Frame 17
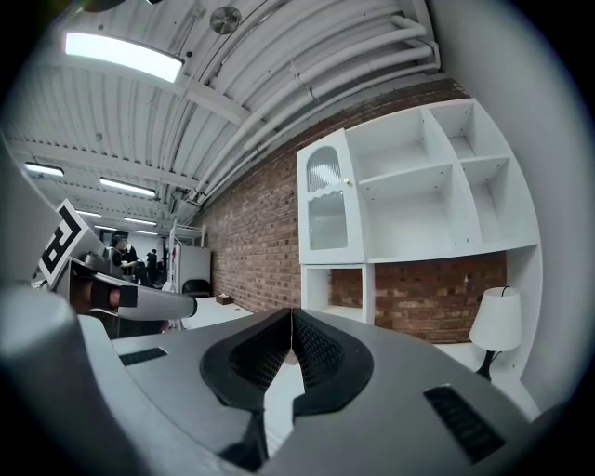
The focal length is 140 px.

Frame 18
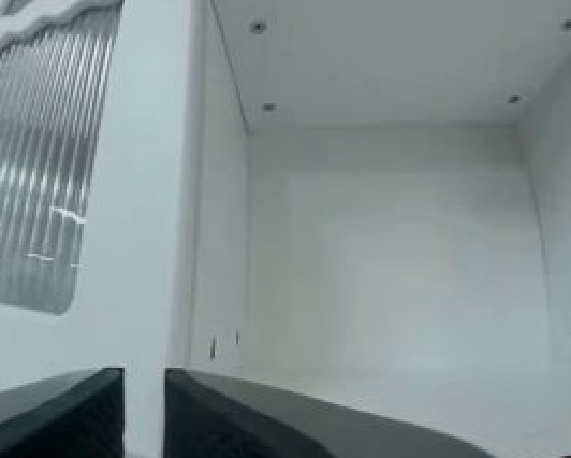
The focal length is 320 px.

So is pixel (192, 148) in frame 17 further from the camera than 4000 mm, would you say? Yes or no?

No

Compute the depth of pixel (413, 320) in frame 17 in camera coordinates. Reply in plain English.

I'd say 537 mm.

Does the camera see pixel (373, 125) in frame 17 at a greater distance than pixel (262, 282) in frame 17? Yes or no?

No

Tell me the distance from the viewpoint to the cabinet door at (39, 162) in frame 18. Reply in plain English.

Looks like 167 mm.

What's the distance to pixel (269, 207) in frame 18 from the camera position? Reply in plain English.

Roughly 408 mm.

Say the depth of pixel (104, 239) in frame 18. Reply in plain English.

The camera is 144 mm from pixel (104, 239) in frame 18.

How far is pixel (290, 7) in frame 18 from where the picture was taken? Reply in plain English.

Roughly 248 mm.

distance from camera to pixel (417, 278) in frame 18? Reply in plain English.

About 388 mm.

